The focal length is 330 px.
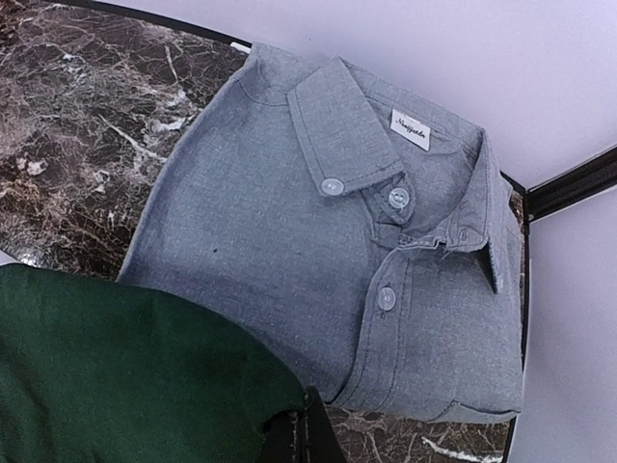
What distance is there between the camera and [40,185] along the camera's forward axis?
177mm

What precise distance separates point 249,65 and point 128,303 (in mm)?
161

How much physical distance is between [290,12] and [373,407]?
305mm

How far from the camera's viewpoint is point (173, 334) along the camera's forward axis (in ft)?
0.423

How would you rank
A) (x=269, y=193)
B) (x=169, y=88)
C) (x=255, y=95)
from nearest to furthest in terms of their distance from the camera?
(x=269, y=193) < (x=255, y=95) < (x=169, y=88)

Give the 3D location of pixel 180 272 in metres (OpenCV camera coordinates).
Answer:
(-0.056, 0.019, 0.147)

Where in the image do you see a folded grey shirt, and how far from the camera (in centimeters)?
(337,261), 16.2 centimeters

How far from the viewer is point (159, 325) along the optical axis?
0.130m

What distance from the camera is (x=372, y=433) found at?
0.656 ft

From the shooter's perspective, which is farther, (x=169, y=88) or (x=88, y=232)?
(x=169, y=88)

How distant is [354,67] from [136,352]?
23.0 centimetres

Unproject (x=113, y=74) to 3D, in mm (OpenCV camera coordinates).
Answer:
(-151, -127, 217)

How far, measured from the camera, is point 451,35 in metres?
0.230

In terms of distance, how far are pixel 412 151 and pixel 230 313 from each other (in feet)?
0.501

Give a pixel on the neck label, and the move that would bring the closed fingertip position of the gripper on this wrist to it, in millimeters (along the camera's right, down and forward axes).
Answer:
[410, 128], offset (76, -124, 120)

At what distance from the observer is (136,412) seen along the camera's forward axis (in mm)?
127

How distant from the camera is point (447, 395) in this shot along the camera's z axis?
0.508ft

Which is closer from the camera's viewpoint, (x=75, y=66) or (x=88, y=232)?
(x=88, y=232)

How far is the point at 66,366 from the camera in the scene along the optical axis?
12.6cm
